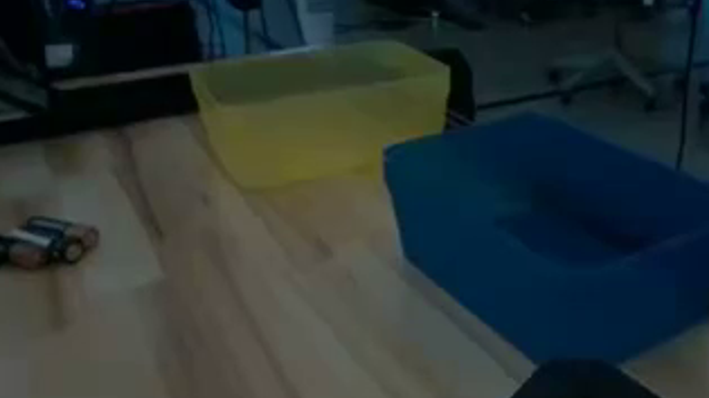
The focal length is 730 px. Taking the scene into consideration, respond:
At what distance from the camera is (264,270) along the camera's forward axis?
1.483ft

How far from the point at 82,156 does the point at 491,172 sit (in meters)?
0.355

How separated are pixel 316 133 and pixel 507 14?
3.907 m

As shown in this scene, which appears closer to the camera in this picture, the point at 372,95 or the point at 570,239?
the point at 570,239

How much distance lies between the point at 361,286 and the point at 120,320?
13.0 centimetres

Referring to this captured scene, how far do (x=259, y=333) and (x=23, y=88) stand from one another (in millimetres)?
439

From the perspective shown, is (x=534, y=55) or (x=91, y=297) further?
(x=534, y=55)

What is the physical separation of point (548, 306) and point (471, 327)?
6.6cm

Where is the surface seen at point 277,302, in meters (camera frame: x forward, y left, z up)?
(0.419, 0.041, -0.058)

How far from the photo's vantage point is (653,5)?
328.1cm

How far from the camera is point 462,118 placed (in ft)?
2.031

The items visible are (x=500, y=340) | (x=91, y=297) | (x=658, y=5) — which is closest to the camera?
(x=500, y=340)

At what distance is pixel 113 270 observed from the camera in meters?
0.470

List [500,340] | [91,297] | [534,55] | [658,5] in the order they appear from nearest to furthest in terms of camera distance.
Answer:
[500,340] → [91,297] → [658,5] → [534,55]

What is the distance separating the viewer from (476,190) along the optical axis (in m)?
0.480

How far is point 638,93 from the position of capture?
10.423ft

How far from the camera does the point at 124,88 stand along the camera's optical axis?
0.745m

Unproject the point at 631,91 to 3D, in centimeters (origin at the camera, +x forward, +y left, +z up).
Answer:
(322.4, -127.3, 50.5)

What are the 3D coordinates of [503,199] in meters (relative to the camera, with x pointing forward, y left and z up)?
(0.489, -0.102, 0.000)

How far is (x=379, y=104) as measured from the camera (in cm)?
56.9

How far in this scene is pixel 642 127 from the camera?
2.822 m

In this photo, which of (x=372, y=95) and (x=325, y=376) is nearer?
(x=325, y=376)

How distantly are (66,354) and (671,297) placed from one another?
1.005 ft
